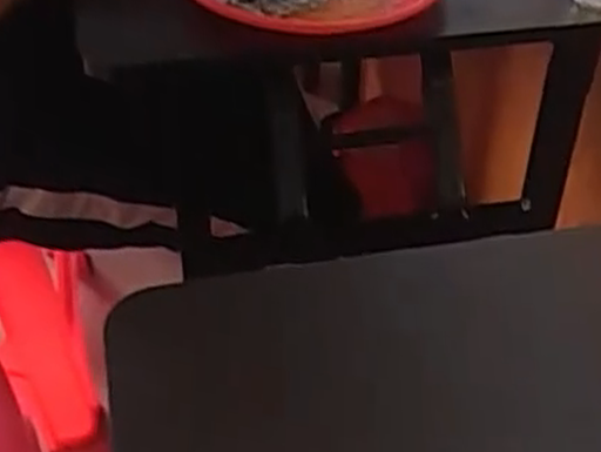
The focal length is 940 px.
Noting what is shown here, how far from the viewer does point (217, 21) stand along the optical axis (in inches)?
31.93

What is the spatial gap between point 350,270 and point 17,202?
1.842 feet

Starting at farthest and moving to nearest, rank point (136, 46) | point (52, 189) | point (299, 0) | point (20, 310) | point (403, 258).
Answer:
point (20, 310) > point (52, 189) > point (136, 46) > point (299, 0) > point (403, 258)

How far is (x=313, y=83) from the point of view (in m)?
2.089

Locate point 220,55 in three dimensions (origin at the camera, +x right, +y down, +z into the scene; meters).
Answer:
(-0.073, -0.156, 0.858)

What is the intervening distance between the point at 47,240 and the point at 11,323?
0.203 m

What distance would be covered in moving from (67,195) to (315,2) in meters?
0.384

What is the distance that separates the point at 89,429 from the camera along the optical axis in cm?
140.8

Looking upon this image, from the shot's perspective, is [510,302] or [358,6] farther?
[358,6]

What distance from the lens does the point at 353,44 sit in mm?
784

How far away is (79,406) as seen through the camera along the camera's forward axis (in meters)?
1.366

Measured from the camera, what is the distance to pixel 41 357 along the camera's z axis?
4.181 ft

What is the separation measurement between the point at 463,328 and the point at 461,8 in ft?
1.174

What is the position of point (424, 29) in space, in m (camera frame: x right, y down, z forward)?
(0.104, -0.165, 0.782)

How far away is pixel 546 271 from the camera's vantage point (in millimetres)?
576

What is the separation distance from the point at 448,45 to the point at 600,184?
32.5cm

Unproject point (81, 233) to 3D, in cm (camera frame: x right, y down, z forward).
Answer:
(-25.4, 0.8, 109.9)

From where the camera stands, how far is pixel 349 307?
60.7cm

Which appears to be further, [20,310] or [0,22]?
[20,310]

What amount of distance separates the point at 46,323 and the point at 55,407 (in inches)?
5.72

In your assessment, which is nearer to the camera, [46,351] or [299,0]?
[299,0]

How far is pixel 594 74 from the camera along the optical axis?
0.863 m

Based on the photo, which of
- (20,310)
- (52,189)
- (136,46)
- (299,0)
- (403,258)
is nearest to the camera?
(403,258)
